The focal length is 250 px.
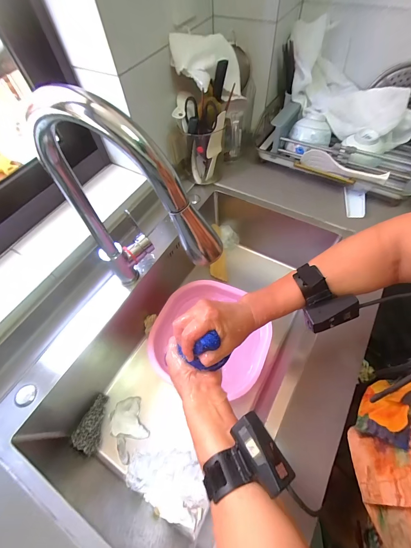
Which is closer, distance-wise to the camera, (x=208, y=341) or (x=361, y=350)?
(x=208, y=341)

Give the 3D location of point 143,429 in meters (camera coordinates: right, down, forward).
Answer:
(-0.143, 0.357, 0.570)

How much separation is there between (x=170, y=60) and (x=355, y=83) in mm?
534

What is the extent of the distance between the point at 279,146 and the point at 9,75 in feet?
2.052

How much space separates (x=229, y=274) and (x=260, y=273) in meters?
0.109

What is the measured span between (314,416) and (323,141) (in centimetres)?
63.9

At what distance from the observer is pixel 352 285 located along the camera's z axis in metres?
0.345

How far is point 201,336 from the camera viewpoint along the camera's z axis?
328mm

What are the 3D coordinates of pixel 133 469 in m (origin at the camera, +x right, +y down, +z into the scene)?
(-0.153, 0.418, 0.529)

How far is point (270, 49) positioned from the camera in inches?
25.57

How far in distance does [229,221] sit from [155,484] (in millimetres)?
695

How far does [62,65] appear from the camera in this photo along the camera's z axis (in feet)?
1.630

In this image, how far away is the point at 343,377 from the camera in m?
0.441

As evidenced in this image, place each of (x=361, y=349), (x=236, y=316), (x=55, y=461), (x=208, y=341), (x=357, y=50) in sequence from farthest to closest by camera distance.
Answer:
(x=357, y=50) → (x=55, y=461) → (x=361, y=349) → (x=236, y=316) → (x=208, y=341)

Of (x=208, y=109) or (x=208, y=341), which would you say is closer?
(x=208, y=341)

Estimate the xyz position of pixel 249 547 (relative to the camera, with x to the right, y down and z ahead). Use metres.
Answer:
(0.039, 0.242, 0.219)

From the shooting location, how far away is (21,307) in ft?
1.599

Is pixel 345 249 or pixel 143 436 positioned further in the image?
pixel 143 436

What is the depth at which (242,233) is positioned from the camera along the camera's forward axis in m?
0.814

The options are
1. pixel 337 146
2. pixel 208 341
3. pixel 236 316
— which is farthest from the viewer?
pixel 337 146

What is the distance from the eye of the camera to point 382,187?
23.09 inches

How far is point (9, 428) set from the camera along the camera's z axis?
428 millimetres

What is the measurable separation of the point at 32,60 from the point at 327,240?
78.8 centimetres
